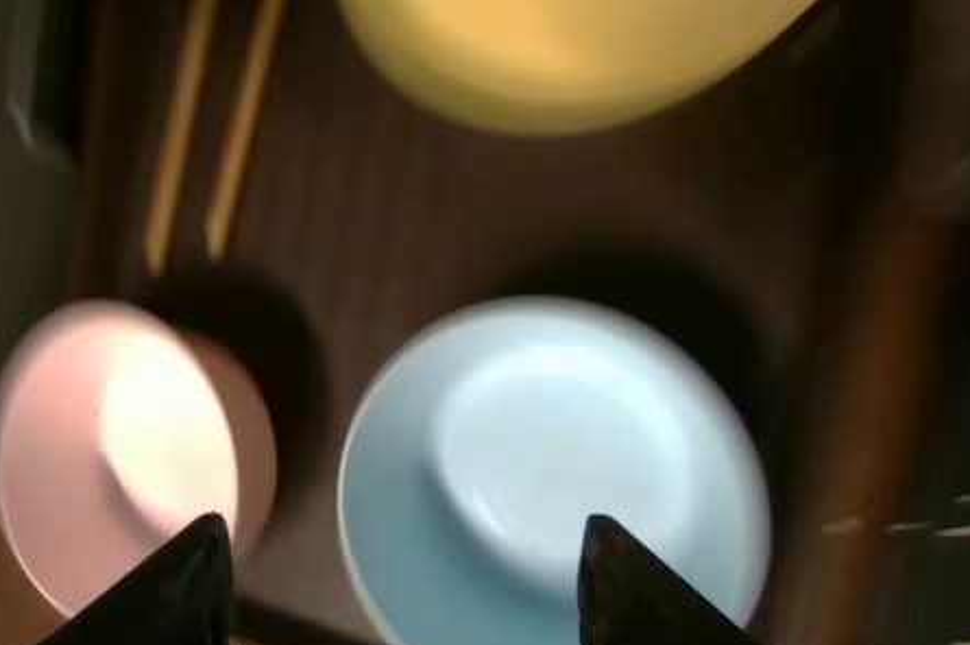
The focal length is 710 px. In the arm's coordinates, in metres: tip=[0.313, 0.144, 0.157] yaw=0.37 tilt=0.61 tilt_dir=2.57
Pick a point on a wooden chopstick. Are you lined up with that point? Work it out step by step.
Wooden chopstick: at (221, 229)
Where the gripper would land if lowered straight down: (574, 442)
Gap right in the image ~ -0.149 m
Gap up in the image ~ 0.083 m
Image right, in the arm's axes = (cos(yaw), sin(yaw)) = (cos(0.37), sin(0.37)) = (0.932, 0.362)
Image up, in the arm's axes = (-sin(yaw), cos(yaw)) = (-0.362, 0.932)
Move = gap right * image right + gap up * image up = -0.149 * (0.932, 0.362) + 0.083 * (-0.362, 0.932) = (-0.169, 0.023) m
New position = tip + move = (0.313, 0.144) + (-0.169, 0.023) = (0.144, 0.167) m
Distance to move = sqrt((-0.169)**2 + 0.023**2) = 0.171 m
Lined up (within 0.02 m)? 0.171 >= 0.02, so no
